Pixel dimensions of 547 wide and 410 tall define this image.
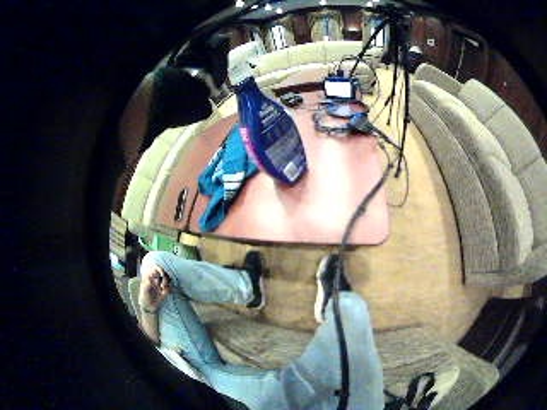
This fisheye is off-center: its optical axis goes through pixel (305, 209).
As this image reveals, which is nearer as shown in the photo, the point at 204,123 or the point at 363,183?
the point at 363,183

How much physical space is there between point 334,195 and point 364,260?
28.88 inches

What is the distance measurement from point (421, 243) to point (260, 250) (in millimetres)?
1277

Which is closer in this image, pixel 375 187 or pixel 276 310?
pixel 375 187

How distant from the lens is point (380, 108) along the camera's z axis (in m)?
1.256

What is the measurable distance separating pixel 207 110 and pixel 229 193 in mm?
1645

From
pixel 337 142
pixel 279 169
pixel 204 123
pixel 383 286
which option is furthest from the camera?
pixel 204 123

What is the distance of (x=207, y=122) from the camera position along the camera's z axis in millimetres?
1071

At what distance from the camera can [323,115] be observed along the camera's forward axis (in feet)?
1.371

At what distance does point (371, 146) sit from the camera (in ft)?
1.051

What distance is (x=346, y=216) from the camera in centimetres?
26.6

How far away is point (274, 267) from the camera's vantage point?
0.874 metres

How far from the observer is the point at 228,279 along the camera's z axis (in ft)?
1.473

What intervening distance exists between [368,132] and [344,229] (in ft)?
1.030

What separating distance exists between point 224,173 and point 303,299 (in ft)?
2.957

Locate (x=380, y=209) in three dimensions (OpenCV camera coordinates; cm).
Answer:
(16.1, -0.1, 25.7)

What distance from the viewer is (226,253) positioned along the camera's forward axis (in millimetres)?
934

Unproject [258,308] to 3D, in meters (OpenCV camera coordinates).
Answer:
(-0.326, 0.687, 0.722)

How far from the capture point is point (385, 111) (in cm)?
126.2

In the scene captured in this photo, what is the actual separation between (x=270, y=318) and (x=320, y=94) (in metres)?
1.453

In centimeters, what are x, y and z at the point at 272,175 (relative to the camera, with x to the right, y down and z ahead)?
(-6.4, -6.7, 24.2)

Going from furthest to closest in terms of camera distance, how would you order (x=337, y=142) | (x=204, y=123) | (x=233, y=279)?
1. (x=204, y=123)
2. (x=233, y=279)
3. (x=337, y=142)
